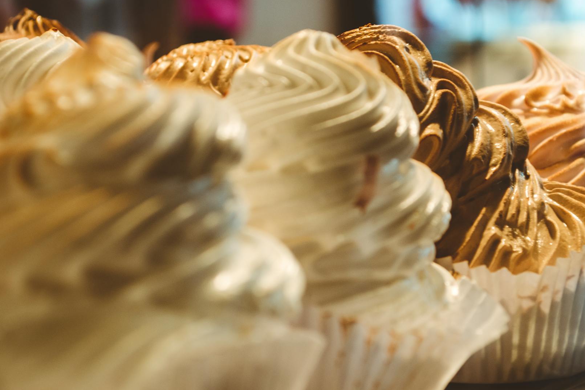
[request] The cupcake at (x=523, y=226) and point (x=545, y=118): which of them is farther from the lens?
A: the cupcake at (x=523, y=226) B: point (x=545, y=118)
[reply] B
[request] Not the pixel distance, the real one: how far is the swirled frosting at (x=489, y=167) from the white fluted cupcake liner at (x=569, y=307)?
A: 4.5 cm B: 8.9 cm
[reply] A
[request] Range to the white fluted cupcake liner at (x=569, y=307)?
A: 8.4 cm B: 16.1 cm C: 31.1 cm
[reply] C
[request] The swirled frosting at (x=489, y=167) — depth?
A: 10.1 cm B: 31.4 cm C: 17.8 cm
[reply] B
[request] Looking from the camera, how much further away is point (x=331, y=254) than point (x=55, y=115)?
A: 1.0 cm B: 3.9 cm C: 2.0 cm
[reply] B
